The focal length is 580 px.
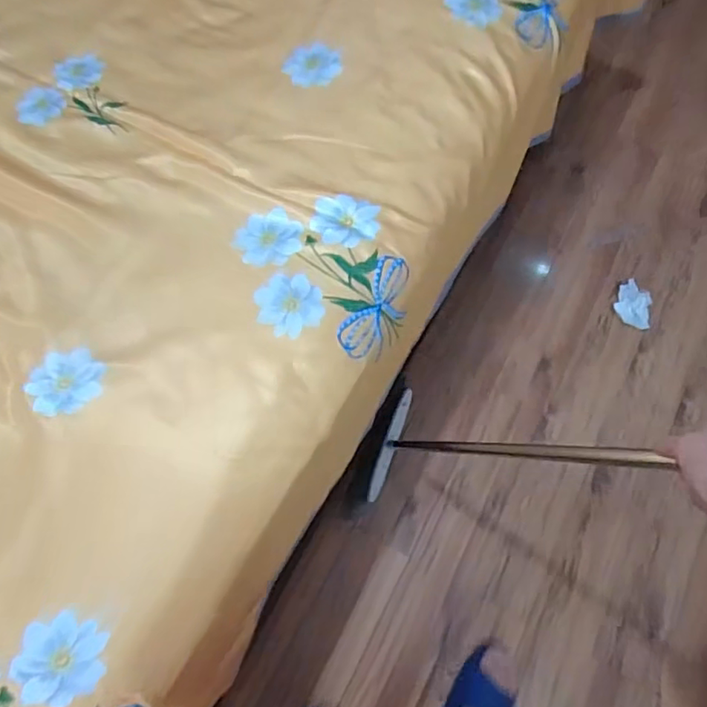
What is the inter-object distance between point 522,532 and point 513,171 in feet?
2.29

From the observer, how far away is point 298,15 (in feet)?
3.15

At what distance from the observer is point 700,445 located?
1.396 feet

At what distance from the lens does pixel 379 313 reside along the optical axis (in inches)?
30.46

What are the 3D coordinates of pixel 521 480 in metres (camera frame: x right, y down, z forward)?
(0.341, 0.258, 1.166)

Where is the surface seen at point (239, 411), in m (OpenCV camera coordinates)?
(-0.138, 0.071, 0.698)

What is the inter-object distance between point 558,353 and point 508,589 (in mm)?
508

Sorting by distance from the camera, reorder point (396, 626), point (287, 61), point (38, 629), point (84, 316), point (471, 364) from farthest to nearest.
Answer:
point (471, 364) → point (396, 626) → point (287, 61) → point (84, 316) → point (38, 629)

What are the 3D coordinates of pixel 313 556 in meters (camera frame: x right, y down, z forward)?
(-0.077, 0.394, 1.118)

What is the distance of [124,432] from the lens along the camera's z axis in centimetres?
67.8

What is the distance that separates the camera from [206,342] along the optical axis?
0.72m

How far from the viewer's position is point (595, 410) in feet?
4.08

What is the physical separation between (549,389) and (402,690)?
665 millimetres

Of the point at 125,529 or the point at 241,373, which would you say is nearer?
the point at 125,529

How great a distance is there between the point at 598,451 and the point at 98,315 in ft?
3.23

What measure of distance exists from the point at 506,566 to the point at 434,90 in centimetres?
87.3

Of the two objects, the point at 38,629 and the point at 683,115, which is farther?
the point at 683,115

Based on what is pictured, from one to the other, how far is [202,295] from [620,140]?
1206 mm

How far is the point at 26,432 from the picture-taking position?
68.8 cm

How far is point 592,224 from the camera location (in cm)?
134.5

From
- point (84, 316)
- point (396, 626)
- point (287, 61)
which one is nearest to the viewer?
point (84, 316)

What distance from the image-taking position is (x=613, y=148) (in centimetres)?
144.4

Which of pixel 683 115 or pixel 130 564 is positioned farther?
pixel 683 115
